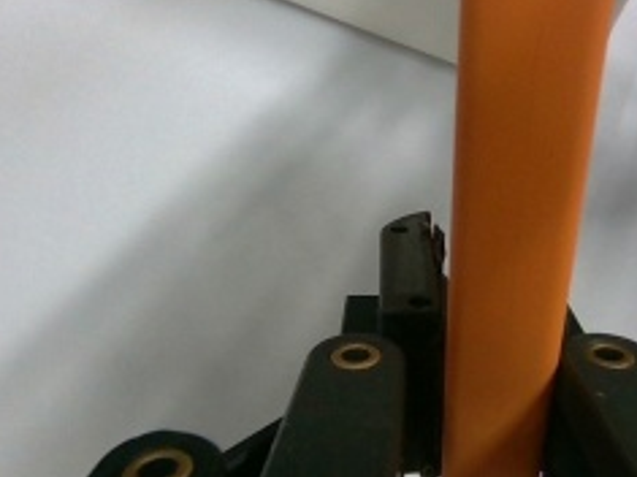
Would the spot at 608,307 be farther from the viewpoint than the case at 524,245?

Yes.

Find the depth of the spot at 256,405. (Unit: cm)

It's 19.3 cm away.

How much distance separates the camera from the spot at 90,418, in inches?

Depth: 7.5 in.

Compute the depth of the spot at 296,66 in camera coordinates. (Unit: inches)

Approximately 11.9 in.

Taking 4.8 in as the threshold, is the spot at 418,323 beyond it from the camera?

No.

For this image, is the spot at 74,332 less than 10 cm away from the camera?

No.

